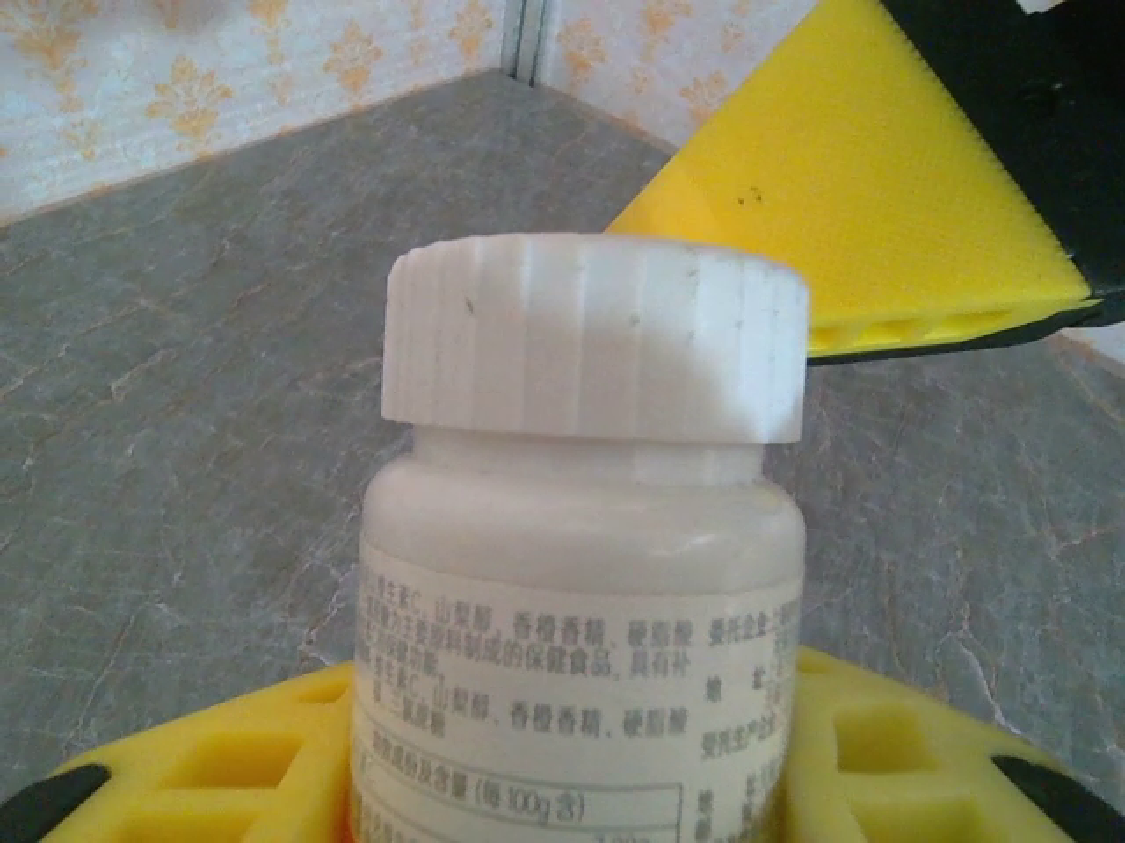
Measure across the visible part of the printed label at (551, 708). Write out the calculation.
Actual span ≈ 3.7 cm
Endpoints: (356, 693), (787, 727)
Apparent span = √((787 − 356)² + (727 − 693)²) = 432 px
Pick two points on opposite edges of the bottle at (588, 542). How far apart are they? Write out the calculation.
Actual span ≈ 3.8 cm
Endpoints: (362, 534), (801, 551)
Apparent span = √((801 − 362)² + (551 − 534)²) = 439 px
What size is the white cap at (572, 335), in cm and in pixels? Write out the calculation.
Actual span ≈ 3.7 cm
Endpoints: (388, 325), (805, 348)
Apparent span = √((805 − 388)² + (348 − 325)²) = 418 px
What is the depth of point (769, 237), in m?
0.093
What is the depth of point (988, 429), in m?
0.427
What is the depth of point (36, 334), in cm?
34.3
